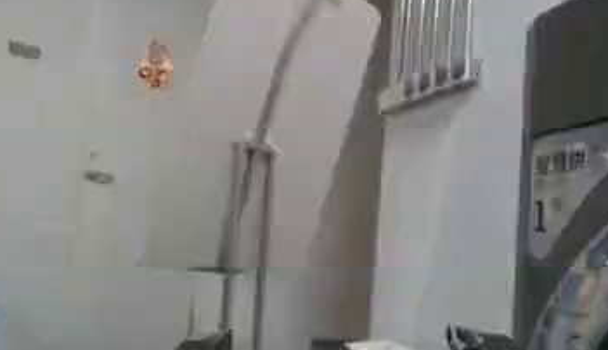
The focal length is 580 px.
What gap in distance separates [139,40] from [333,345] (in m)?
2.216

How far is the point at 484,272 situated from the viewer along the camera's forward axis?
1.821m

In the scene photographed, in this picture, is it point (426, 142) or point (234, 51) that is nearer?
point (234, 51)

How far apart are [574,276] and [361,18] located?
1512 mm

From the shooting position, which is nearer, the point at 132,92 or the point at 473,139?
the point at 473,139

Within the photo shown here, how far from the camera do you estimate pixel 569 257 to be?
0.540 metres

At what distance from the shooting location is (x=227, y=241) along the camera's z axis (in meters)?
1.703

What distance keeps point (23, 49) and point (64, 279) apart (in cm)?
125.5

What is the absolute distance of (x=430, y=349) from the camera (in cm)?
199.8

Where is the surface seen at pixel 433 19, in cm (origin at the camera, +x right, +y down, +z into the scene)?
(51.0, -60.3, 226.7)

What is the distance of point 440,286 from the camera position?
2003mm

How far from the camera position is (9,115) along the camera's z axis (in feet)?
10.131

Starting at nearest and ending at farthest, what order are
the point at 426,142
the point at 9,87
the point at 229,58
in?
the point at 229,58 < the point at 426,142 < the point at 9,87

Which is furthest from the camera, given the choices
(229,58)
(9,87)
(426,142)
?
(9,87)

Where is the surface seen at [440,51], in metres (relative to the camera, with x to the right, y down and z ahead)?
(0.522, -0.467, 2.195)

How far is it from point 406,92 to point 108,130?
1.789 meters

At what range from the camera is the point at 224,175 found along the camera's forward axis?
1644 mm

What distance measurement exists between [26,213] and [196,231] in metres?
1.877

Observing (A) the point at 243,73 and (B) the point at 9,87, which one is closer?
(A) the point at 243,73

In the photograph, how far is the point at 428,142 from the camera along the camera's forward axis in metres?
2.203

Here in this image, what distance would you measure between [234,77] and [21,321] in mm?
2185

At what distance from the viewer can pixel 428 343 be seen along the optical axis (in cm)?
201.4

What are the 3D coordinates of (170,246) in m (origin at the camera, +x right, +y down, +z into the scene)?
(-0.363, 0.197, 1.570)
